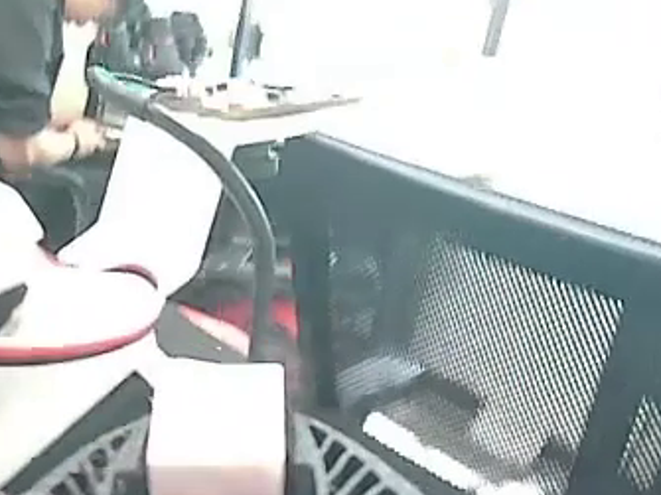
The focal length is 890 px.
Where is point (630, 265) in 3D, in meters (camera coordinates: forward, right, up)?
(0.474, 0.154, -0.010)

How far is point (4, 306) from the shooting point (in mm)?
165

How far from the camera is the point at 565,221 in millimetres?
496

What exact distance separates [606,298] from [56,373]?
1.247ft

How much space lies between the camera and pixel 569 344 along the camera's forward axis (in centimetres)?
51.1

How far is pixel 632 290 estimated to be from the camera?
47.8 centimetres

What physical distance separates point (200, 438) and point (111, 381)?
6.0 centimetres

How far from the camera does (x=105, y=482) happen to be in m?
0.107

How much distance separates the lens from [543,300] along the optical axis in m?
0.510

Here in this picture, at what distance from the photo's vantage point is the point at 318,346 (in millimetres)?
621

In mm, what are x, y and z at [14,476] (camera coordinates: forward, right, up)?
(165, -60, -43)

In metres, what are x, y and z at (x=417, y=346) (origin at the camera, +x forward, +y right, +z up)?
(0.575, 0.056, -0.063)

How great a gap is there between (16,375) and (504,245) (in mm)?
385

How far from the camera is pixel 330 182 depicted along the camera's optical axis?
577mm

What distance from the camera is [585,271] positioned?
19.24 inches
